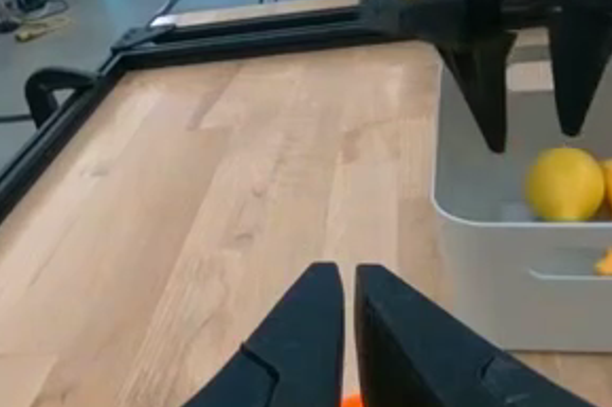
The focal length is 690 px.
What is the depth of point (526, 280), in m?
0.298
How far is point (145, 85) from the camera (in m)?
0.702
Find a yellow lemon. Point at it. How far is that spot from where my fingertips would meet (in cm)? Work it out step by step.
Where the fingertips would meet: pixel (353, 301), depth: about 11.0 cm
Yellow lemon: pixel (564, 185), depth: about 37.9 cm
Ahead = object depth - fingertip depth = 37.9 - 11.0 = 26.9 cm
Right of the fingertips: about 14.2 cm
Down from the fingertips: about -1.7 cm
Distance = sqrt(ahead^2 + right^2 + down^2) = sqrt(26.9^2 + 14.2^2 + (-1.7)^2) = 30.5 cm
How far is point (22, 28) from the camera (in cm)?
382.6
